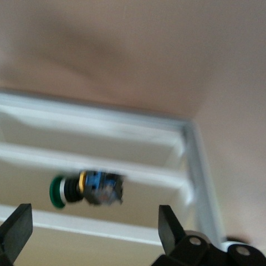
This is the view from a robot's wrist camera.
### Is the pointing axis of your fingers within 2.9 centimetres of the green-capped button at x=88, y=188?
yes

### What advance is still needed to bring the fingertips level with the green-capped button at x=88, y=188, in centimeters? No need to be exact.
about 6 centimetres

